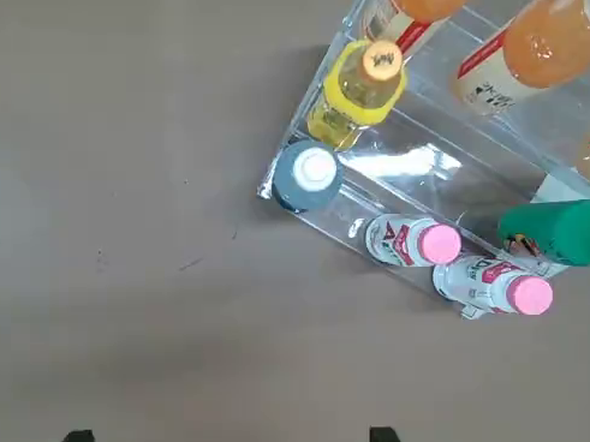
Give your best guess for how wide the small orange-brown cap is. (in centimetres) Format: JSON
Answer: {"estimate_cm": 2.8}
